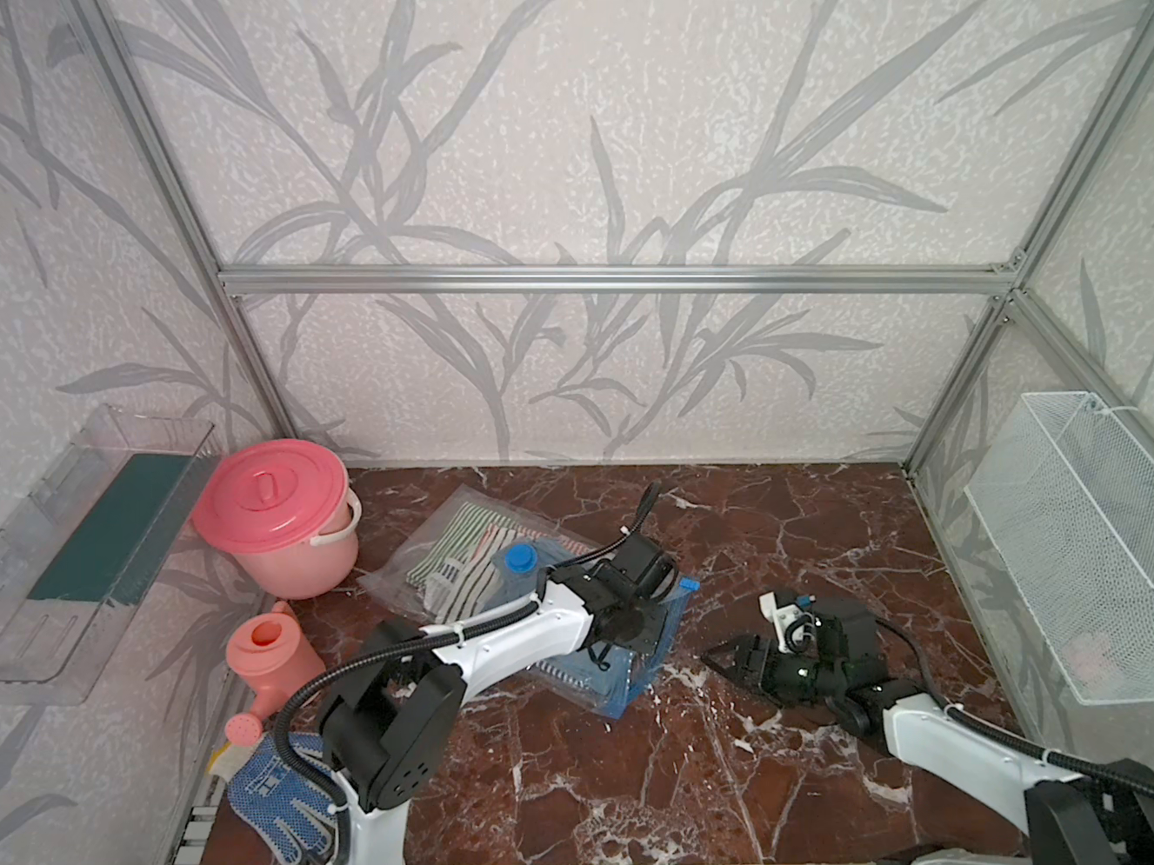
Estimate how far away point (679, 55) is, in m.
0.765
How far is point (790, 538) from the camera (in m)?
1.119
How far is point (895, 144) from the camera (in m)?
0.846
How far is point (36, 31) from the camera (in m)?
0.669
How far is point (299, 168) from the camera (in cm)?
85.7
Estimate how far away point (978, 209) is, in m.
0.906
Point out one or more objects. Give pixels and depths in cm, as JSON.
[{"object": "white wire mesh basket", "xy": [1119, 602], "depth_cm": 78.8}, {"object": "pink bucket with lid", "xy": [287, 511], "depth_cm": 91.4}, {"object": "pink watering can", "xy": [273, 649], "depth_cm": 85.6}]
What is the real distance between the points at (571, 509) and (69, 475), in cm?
71.4
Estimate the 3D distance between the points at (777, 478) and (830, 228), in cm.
44.7
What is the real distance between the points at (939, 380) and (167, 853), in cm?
139.8
